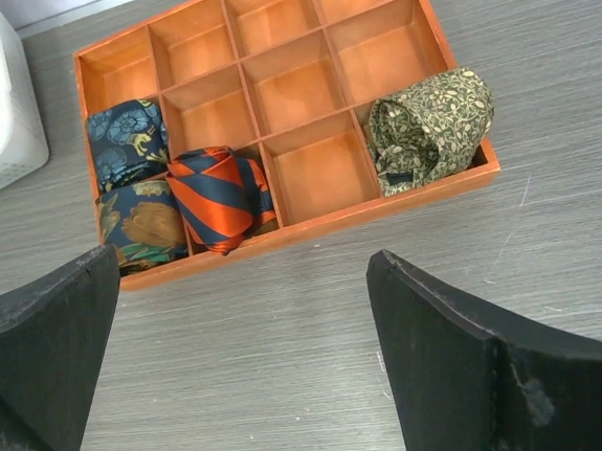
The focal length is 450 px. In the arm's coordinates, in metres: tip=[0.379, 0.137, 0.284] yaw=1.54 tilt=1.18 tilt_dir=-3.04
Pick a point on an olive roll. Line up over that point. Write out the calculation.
Olive roll: pixel (427, 127)
Going straight down, the gripper lands at: (340, 308)
Offset right in the image ~ 0.079 m
Offset up in the image ~ 0.117 m
Image right, in the arm's axes = (cos(yaw), sin(yaw)) = (cos(1.54), sin(1.54)) = (0.031, 1.000)
Image up, in the arm's axes = (-sin(yaw), cos(yaw)) = (-1.000, 0.031)
Move = offset right * image right + offset up * image up = 0.079 * (0.031, 1.000) + 0.117 * (-1.000, 0.031) = (-0.115, 0.083) m
Target = tip + move = (0.379, 0.137) + (-0.115, 0.083) = (0.264, 0.220) m
Distance to move = sqrt((-0.115)**2 + 0.083**2) = 0.142 m
Lined up before the move (within 0.02 m)? 0.142 >= 0.02, so no
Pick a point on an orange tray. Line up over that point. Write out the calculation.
Orange tray: pixel (335, 219)
Going straight down, the gripper lands at: (340, 308)
Offset right in the image ~ 0.006 m
Offset up in the image ~ 0.067 m
Image right, in the arm's axes = (cos(yaw), sin(yaw)) = (cos(1.54), sin(1.54)) = (0.031, 1.000)
Image up, in the arm's axes = (-sin(yaw), cos(yaw)) = (-1.000, 0.031)
Move = offset right * image right + offset up * image up = 0.006 * (0.031, 1.000) + 0.067 * (-1.000, 0.031) = (-0.067, 0.008) m
Target = tip + move = (0.379, 0.137) + (-0.067, 0.008) = (0.312, 0.145) m
Distance to move = sqrt((-0.067)**2 + 0.008**2) = 0.067 m
Lined up before the move (within 0.02 m)? 0.067 >= 0.02, so no
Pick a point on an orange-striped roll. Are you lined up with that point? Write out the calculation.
Orange-striped roll: pixel (219, 195)
Going straight down, the gripper lands at: (340, 308)
Offset right in the image ~ -0.075 m
Offset up in the image ~ 0.081 m
Image right, in the arm's axes = (cos(yaw), sin(yaw)) = (cos(1.54), sin(1.54)) = (0.031, 1.000)
Image up, in the arm's axes = (-sin(yaw), cos(yaw)) = (-1.000, 0.031)
Move = offset right * image right + offset up * image up = -0.075 * (0.031, 1.000) + 0.081 * (-1.000, 0.031) = (-0.083, -0.072) m
Target = tip + move = (0.379, 0.137) + (-0.083, -0.072) = (0.296, 0.065) m
Distance to move = sqrt((-0.083)**2 + (-0.072)**2) = 0.110 m
Lined up (within 0.02 m)? 0.110 >= 0.02, so no
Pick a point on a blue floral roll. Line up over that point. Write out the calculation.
Blue floral roll: pixel (127, 138)
Going straight down, the gripper lands at: (340, 308)
Offset right in the image ~ -0.172 m
Offset up in the image ~ 0.150 m
Image right, in the arm's axes = (cos(yaw), sin(yaw)) = (cos(1.54), sin(1.54)) = (0.031, 1.000)
Image up, in the arm's axes = (-sin(yaw), cos(yaw)) = (-1.000, 0.031)
Move = offset right * image right + offset up * image up = -0.172 * (0.031, 1.000) + 0.150 * (-1.000, 0.031) = (-0.155, -0.167) m
Target = tip + move = (0.379, 0.137) + (-0.155, -0.167) = (0.224, -0.030) m
Distance to move = sqrt((-0.155)**2 + (-0.167)**2) = 0.228 m
Lined up before the move (within 0.02 m)? 0.228 >= 0.02, so no
